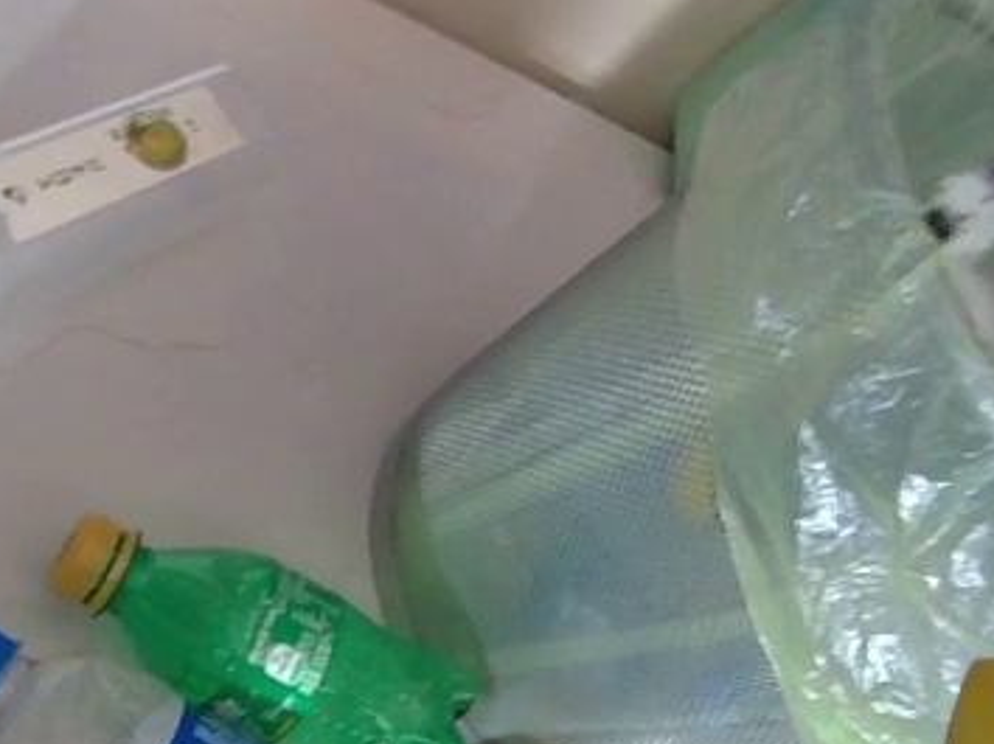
Query: The gripper needs to line up with the green bottle at [279, 655]; what side-to-side move does that take? In inches, please.
Result: 1.4 in to the left
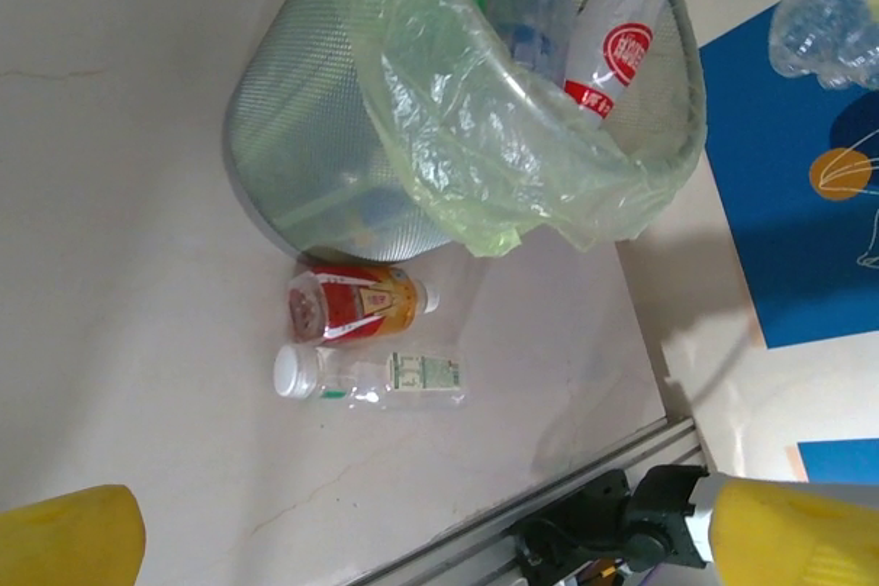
Query: The gripper needs to line up with the red-labelled bottle at [357, 308]; what side-to-side move does that take? In inches, please.
Result: 1.9 in to the left
